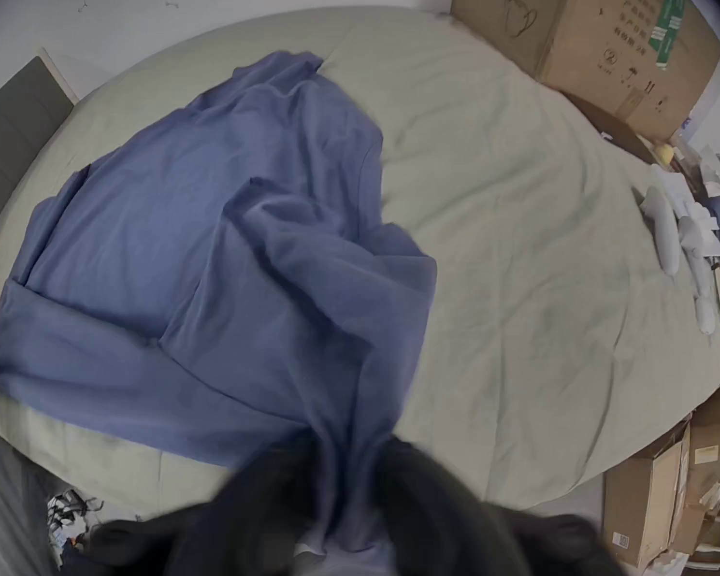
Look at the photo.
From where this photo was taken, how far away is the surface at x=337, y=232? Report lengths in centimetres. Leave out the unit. 18.7
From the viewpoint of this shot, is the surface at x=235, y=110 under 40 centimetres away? yes
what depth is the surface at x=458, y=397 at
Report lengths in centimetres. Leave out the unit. 16.0
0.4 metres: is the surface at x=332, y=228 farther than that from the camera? no
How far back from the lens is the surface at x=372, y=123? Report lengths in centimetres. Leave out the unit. 25.5
